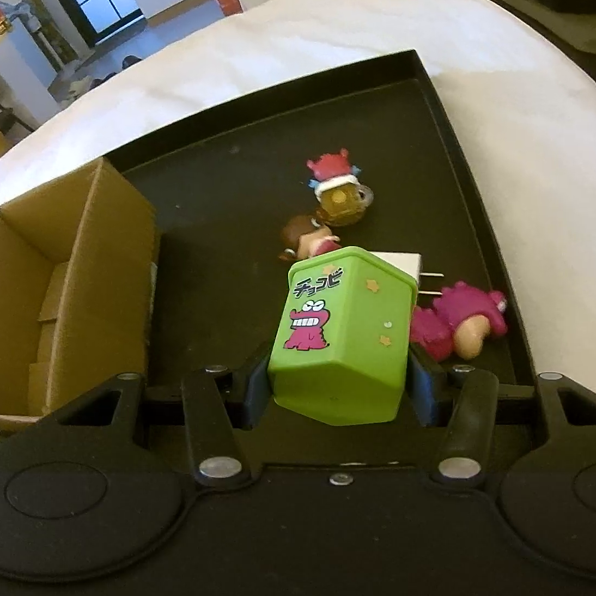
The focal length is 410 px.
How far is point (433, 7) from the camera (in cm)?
44.3
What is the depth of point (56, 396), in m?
0.165
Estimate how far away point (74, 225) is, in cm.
30.3
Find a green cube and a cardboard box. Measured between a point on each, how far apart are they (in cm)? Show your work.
Green cube: at (340, 351), depth ≈ 10.9 cm
Cardboard box: at (52, 300), depth ≈ 31.4 cm
Offset across the image ≈ 27.6 cm
Depth offset = 31.4 - 10.9 = 20.5 cm
Total distance = √(offset across the image² + depth offset²) = √(27.6² + 20.5²) = 34.4 cm
